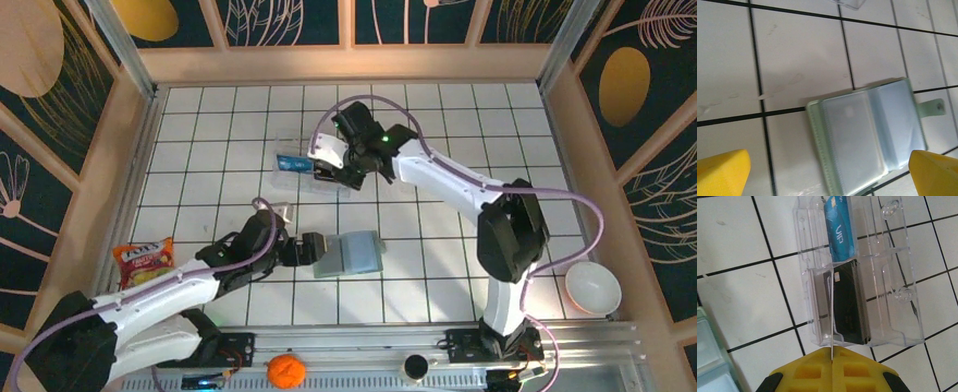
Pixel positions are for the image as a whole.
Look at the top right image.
The card holder seen at (868, 139) is located four inches from the end effector's fingertips.
